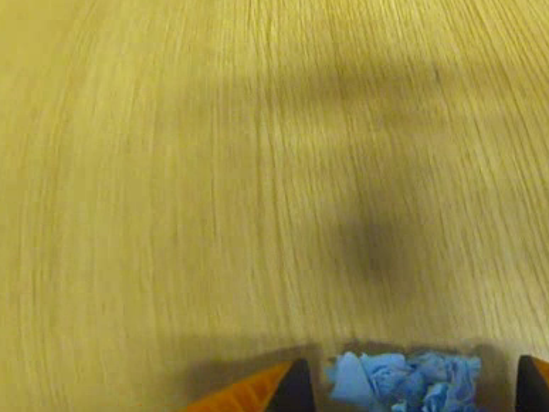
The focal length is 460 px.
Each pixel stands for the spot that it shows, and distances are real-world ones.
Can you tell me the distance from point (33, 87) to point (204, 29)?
0.365ft

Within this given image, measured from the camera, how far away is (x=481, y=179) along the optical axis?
0.505 feet

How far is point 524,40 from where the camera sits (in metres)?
0.172

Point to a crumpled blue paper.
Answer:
(414, 398)

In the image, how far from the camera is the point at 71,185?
0.197 metres

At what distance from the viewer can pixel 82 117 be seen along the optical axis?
21.0 cm

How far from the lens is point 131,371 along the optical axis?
0.162 meters

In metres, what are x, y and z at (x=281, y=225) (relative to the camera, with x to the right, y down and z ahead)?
(0.002, 0.008, 0.167)

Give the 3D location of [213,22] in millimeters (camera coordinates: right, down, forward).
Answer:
(-36, -103, 213)

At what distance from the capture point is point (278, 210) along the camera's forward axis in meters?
0.169

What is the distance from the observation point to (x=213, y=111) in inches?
7.54

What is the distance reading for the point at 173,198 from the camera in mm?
181

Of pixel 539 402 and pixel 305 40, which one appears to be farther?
pixel 305 40

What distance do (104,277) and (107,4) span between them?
0.182 m

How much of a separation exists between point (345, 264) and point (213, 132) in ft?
0.271

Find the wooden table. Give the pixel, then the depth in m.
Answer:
[244,111], 0.188 m

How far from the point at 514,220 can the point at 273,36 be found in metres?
0.142

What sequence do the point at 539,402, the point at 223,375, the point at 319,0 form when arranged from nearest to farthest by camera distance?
the point at 539,402 < the point at 223,375 < the point at 319,0

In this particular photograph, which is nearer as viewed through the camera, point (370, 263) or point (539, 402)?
point (539, 402)
